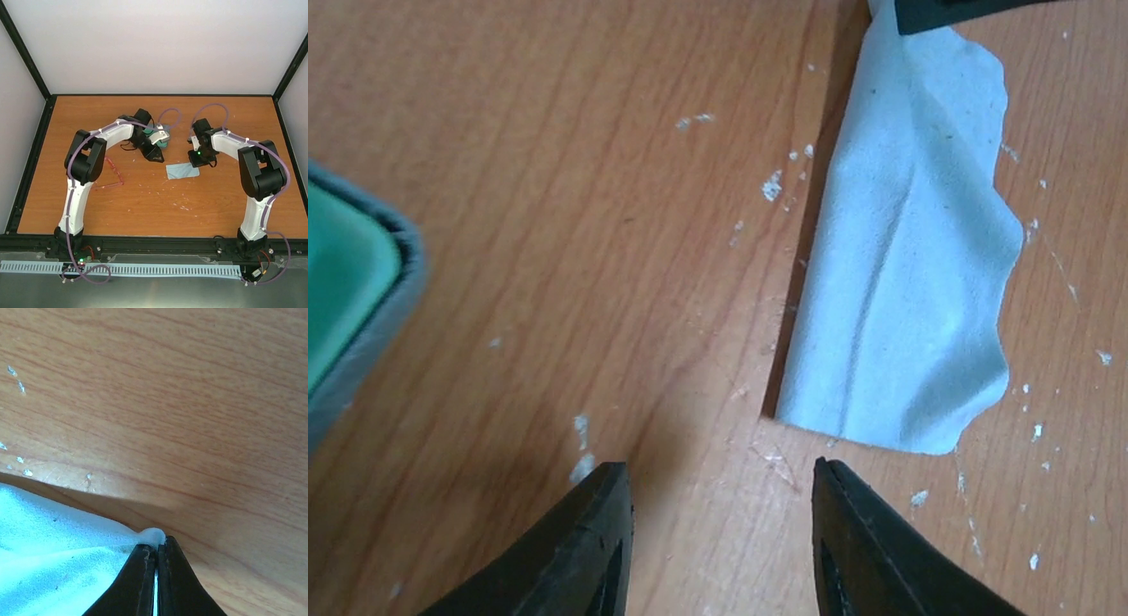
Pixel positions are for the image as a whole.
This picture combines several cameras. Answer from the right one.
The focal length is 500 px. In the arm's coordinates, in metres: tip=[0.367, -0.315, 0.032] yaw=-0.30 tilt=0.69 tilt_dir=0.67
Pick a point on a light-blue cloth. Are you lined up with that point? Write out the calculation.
Light-blue cloth: pixel (910, 295)
Going straight down, the gripper lands at: (682, 473)
Gap right in the picture ≈ 0.067 m
Gap up in the picture ≈ 0.045 m
Picture right, in the arm's axes = (cos(yaw), sin(yaw)) = (cos(-0.30), sin(-0.30)) = (0.955, -0.296)
Picture up, in the arm's axes = (-sin(yaw), cos(yaw)) = (0.296, 0.955)
Move = gap right × picture right + gap up × picture up = 0.067 × (0.955, -0.296) + 0.045 × (0.296, 0.955) = (0.077, 0.023) m
Target = tip + move = (0.367, -0.315) + (0.077, 0.023) = (0.444, -0.292) m
Length of the move = √(0.077² + 0.023²) = 0.080 m
Lined up (within 0.02 m)? 0.080 ≥ 0.02, so no
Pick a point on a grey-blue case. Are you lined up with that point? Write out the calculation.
Grey-blue case: pixel (382, 334)
Going straight down, the gripper lands at: (682, 473)
Gap right in the picture ≈ -0.058 m
Gap up in the picture ≈ 0.029 m
Picture right, in the arm's axes = (cos(yaw), sin(yaw)) = (cos(-0.30), sin(-0.30)) = (0.955, -0.296)
Picture up, in the arm's axes = (-sin(yaw), cos(yaw)) = (0.296, 0.955)
Move = gap right × picture right + gap up × picture up = -0.058 × (0.955, -0.296) + 0.029 × (0.296, 0.955) = (-0.047, 0.045) m
Target = tip + move = (0.367, -0.315) + (-0.047, 0.045) = (0.320, -0.270) m
Length of the move = √((-0.047)² + 0.045²) = 0.065 m
Lined up (within 0.02 m)? 0.065 ≥ 0.02, so no
